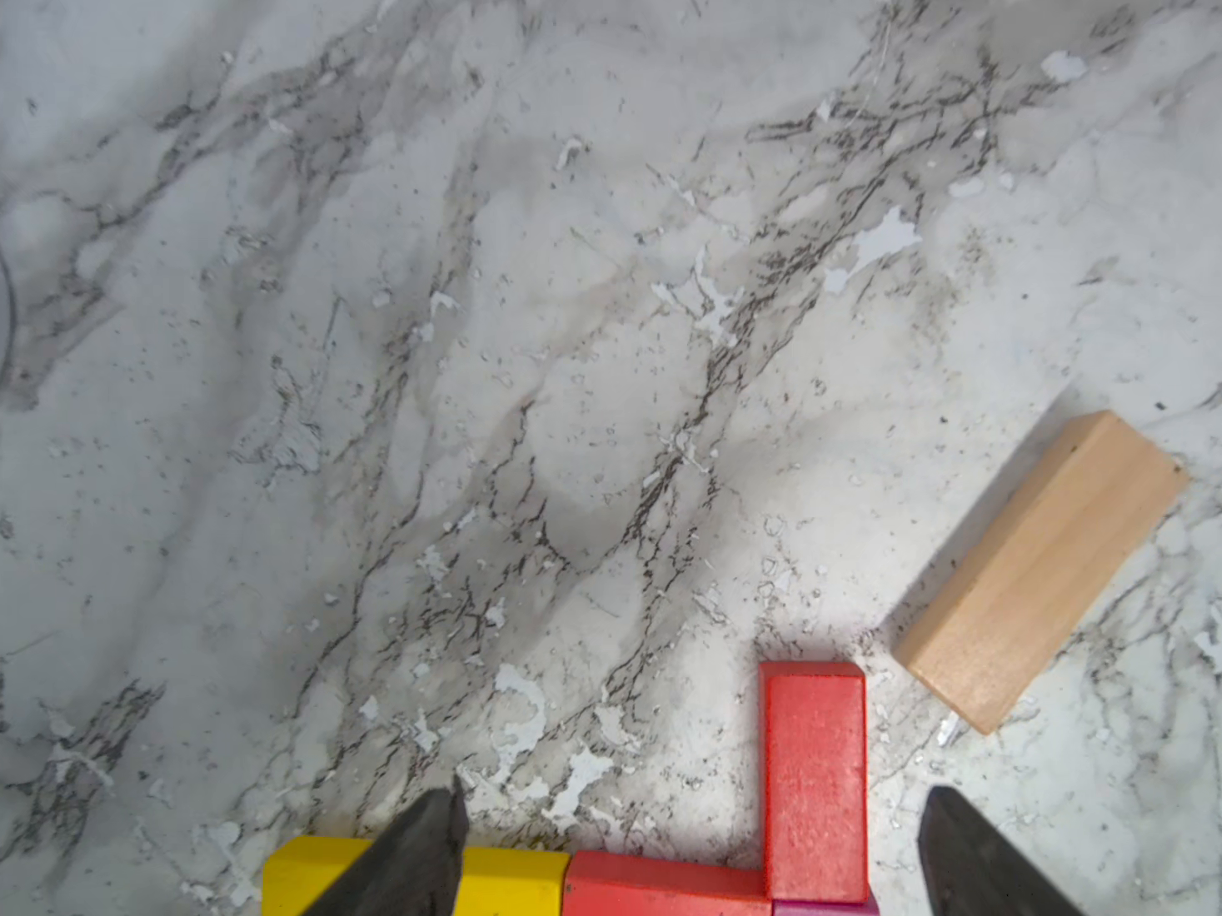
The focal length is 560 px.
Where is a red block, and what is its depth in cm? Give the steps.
Location: (816, 822)
Endpoints: (764, 783), (865, 781)
Apparent size = sqrt((865 - 764)**2 + (783 - 781)**2) = 101 px
Actual size ~ 2.9 cm
Depth = focal length * actual size / apparent size = 560 * 2.9 / 101 = 16.1 cm
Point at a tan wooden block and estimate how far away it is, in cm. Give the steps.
Location: (1099, 489)
Endpoints: (939, 697), (1141, 436)
Apparent size = sqrt((1141 - 939)**2 + (697 - 436)**2) = 330 px
Actual size ~ 8.9 cm
Depth = focal length * actual size / apparent size = 560 * 8.9 / 330 = 15.1 cm
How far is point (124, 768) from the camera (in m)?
0.18
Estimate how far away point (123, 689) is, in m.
0.18
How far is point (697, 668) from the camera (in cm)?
17.7
